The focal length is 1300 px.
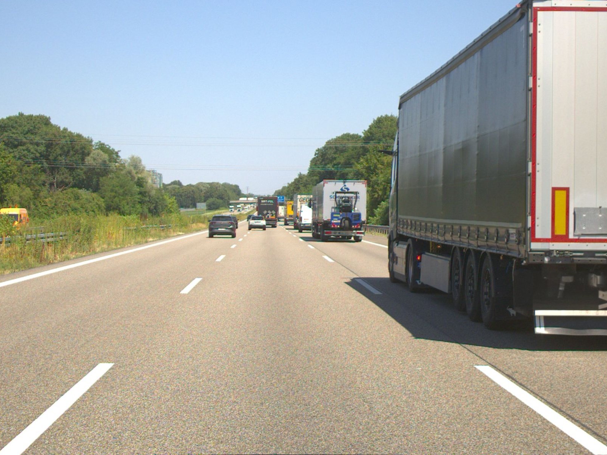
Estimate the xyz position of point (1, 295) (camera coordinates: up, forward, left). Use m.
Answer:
(-1.27, 24.28, 5.66)

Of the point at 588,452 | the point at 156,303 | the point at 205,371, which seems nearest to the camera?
the point at 588,452

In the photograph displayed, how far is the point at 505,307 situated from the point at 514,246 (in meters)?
1.60

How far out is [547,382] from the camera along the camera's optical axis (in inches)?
487

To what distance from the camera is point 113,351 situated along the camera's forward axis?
582 inches

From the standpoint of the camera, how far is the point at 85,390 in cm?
1134

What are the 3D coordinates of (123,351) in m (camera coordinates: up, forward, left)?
(-1.40, 14.73, 2.05)

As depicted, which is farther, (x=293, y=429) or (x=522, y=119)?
(x=522, y=119)

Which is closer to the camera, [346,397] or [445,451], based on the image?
[445,451]

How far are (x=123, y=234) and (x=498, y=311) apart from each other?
47564 millimetres

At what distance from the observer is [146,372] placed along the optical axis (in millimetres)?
12783

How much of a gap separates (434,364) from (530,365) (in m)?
1.01

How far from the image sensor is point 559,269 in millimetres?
13605

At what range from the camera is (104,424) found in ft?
31.3

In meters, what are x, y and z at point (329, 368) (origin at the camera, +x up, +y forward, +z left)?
(-1.43, 13.31, -0.27)

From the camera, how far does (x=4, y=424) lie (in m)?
9.53

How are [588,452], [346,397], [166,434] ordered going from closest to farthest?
[588,452]
[166,434]
[346,397]

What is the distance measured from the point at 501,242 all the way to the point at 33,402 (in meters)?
7.67

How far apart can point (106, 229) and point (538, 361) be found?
4514 cm

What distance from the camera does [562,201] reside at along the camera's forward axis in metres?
13.0

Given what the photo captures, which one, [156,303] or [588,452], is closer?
[588,452]

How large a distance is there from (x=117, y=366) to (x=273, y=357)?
1.97 metres

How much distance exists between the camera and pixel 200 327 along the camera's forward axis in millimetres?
17921
